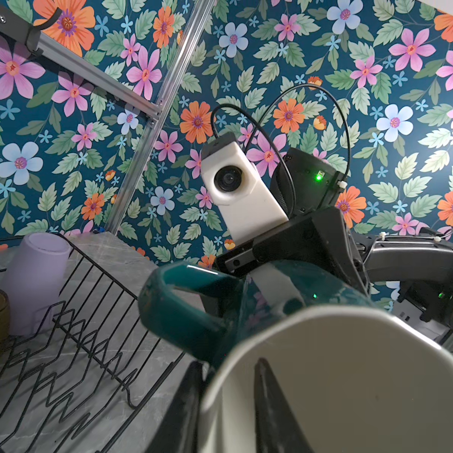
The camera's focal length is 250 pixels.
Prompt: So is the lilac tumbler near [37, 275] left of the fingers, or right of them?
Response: Left.

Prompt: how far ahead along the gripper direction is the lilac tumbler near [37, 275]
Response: 240 millimetres.

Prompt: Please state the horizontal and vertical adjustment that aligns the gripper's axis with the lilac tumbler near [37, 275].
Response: Left 273 millimetres and down 130 millimetres.

